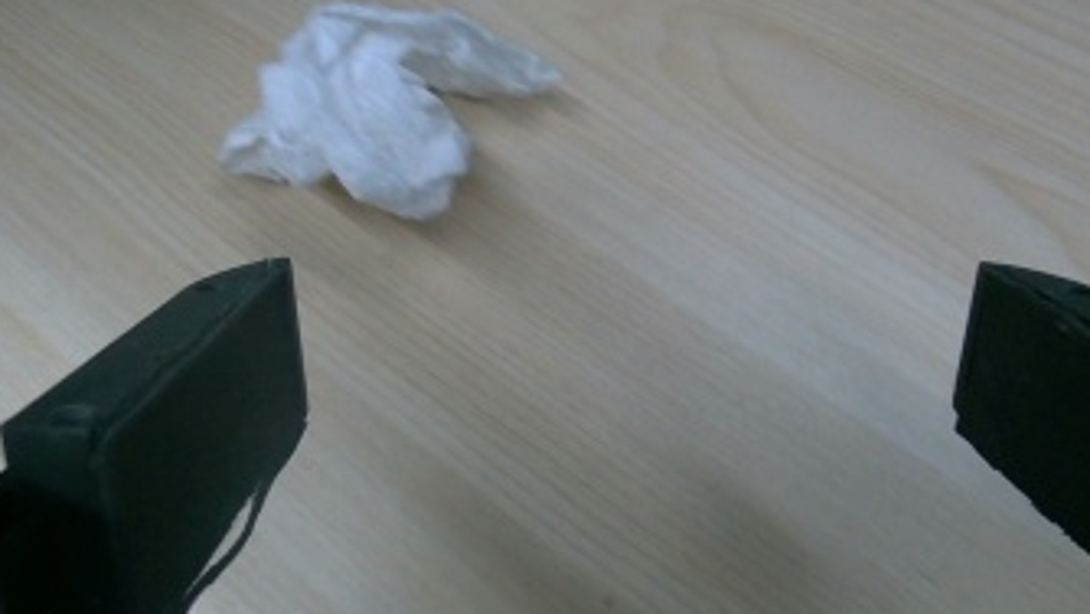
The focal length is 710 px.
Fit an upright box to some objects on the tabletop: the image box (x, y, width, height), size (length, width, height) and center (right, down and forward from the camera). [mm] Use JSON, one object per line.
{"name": "crumpled white tissue", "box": [219, 3, 339, 216], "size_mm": [53, 52, 25], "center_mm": [-33, -44, 150]}

